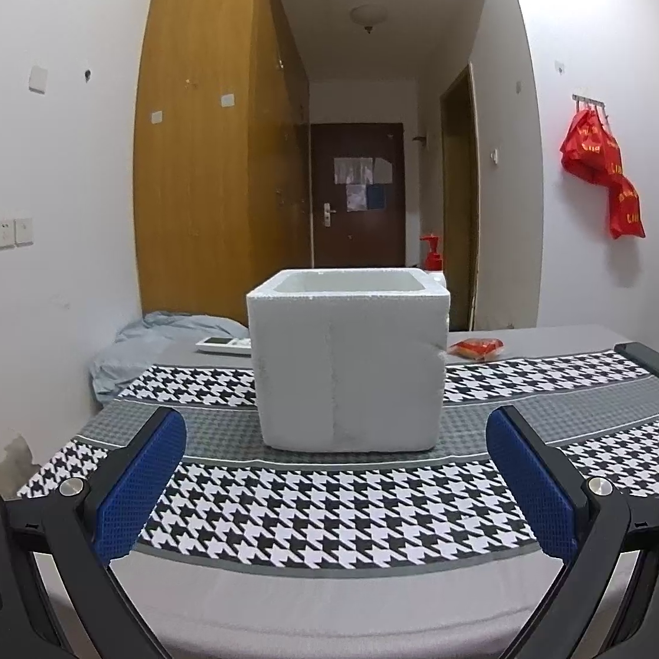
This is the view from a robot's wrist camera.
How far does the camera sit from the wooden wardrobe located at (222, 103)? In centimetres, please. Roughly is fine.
The wooden wardrobe located at (222, 103) sits about 137 centimetres away.
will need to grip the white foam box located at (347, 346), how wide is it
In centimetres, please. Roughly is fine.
17 centimetres, roughly.
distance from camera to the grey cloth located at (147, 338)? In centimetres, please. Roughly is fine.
I'd estimate 137 centimetres.
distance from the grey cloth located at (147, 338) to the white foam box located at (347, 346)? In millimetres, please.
Roughly 1325 millimetres.
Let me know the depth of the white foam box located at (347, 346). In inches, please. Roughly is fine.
I'd estimate 12 inches.
